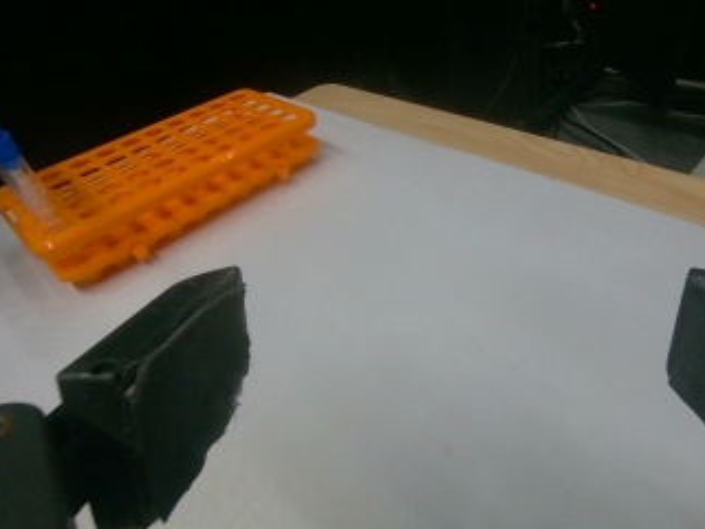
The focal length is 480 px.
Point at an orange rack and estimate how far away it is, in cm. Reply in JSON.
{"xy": [142, 188], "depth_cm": 36.3}
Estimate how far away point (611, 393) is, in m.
0.25
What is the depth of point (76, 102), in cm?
71.7
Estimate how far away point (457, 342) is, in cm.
28.2
